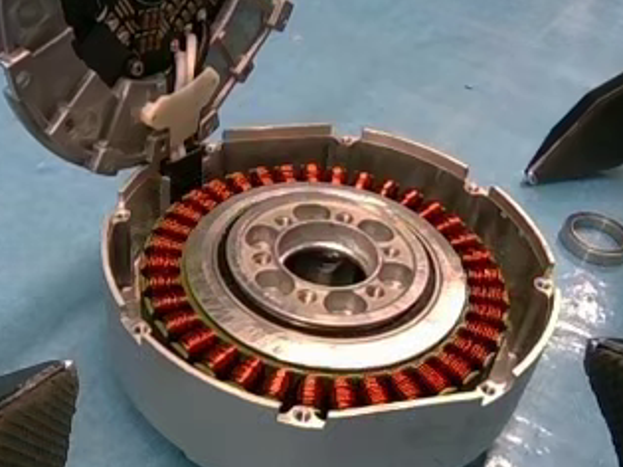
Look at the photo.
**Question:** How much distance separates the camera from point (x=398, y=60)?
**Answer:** 11.2 inches

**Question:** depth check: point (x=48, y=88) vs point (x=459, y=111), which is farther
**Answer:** point (x=459, y=111)

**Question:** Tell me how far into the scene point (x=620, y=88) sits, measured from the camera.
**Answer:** 9.3 inches

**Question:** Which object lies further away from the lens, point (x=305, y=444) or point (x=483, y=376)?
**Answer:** point (x=483, y=376)

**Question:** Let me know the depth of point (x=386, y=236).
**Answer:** 6.5 inches

